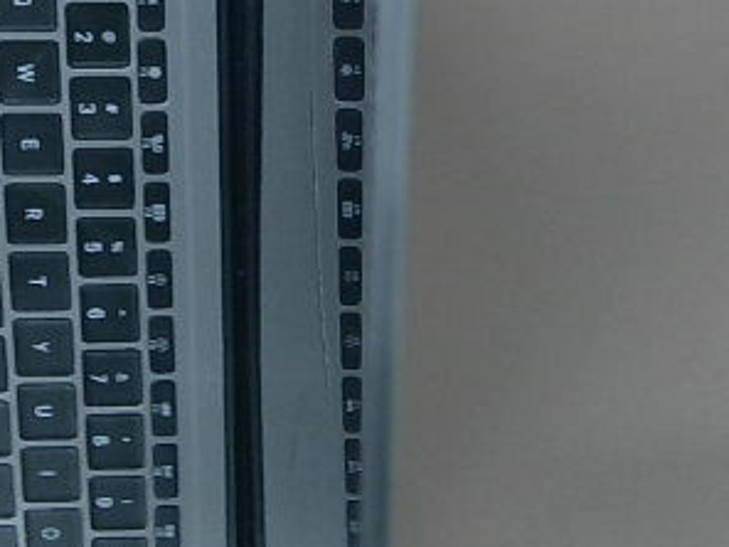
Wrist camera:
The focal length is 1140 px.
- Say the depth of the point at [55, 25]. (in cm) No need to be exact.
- 27 cm
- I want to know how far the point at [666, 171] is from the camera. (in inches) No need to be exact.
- 13 in
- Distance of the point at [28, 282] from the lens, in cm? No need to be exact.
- 29 cm
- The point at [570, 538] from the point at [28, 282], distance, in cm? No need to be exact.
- 19 cm
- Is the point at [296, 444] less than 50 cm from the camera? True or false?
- true
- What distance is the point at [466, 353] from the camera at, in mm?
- 348 mm
